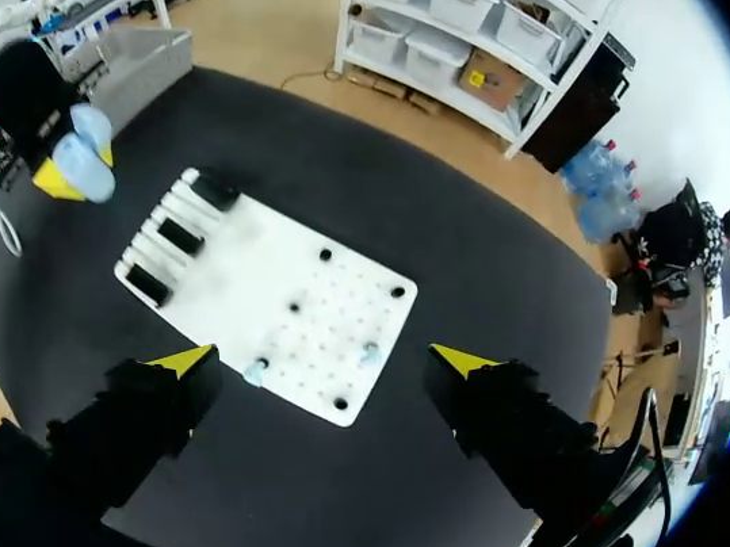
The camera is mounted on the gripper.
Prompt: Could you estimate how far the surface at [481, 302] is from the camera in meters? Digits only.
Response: 0.309

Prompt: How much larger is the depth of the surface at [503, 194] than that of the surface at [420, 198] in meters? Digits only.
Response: 1.004

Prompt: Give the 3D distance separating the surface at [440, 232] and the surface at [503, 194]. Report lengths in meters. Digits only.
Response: 1.249

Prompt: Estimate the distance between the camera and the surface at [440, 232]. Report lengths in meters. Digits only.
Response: 0.324

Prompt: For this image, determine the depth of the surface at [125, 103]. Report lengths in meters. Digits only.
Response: 0.255

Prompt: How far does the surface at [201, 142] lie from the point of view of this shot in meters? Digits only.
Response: 0.302

